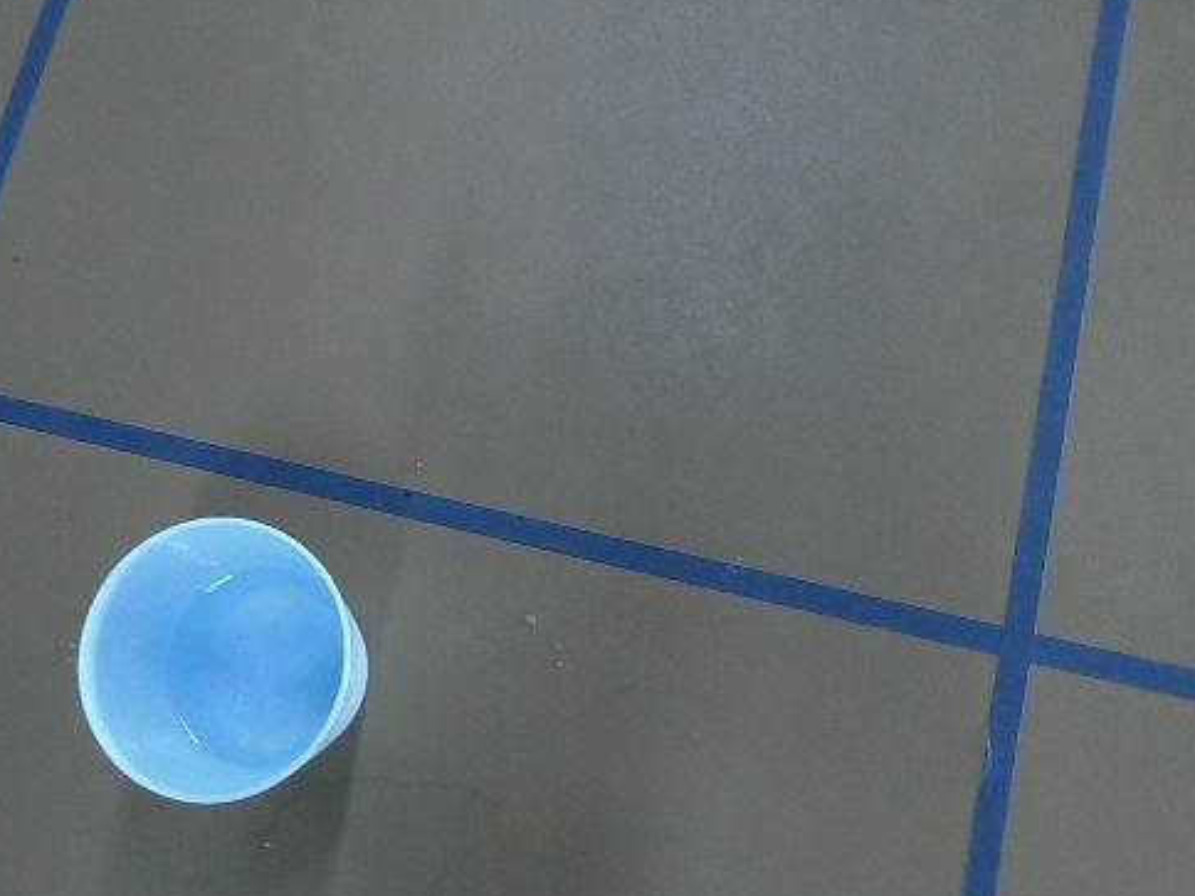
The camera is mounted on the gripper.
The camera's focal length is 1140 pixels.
> how wide the cup at column 220, row 640 is? Report lengths in mm. Just the number.
95
> distance from camera to the cup at column 220, row 640? Report lengths in mm. Just the number.
400
